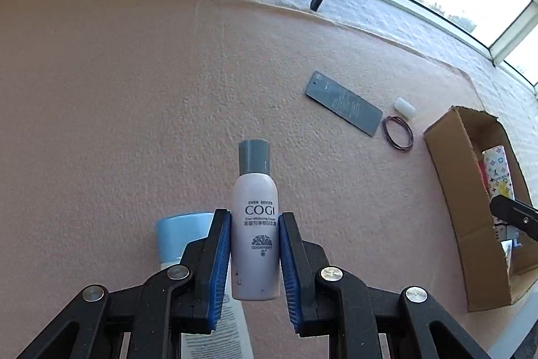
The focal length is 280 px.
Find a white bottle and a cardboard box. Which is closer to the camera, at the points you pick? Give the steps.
White bottle: pixel (253, 244), depth ≈ 11.1 cm
Cardboard box: pixel (457, 138), depth ≈ 27.4 cm
Comparison: 11.1 < 27.4
Closer: white bottle
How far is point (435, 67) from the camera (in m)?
0.464
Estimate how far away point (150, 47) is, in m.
0.271
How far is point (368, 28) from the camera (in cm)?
43.9
